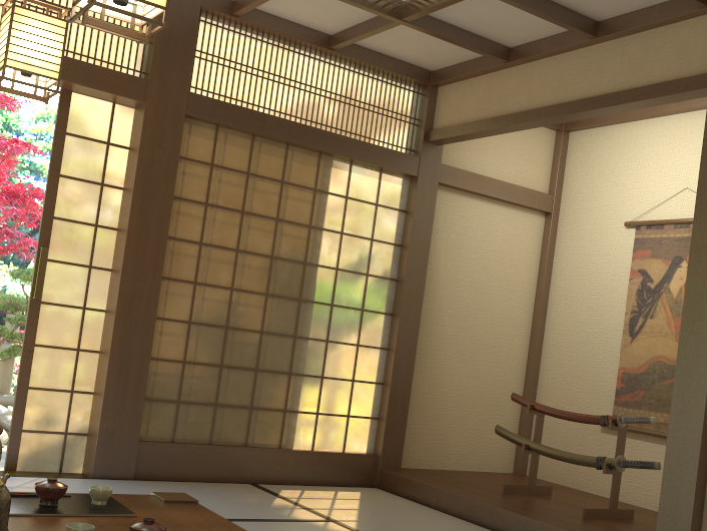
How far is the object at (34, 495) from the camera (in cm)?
289.9
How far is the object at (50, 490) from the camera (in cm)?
277.7
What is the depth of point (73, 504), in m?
2.82
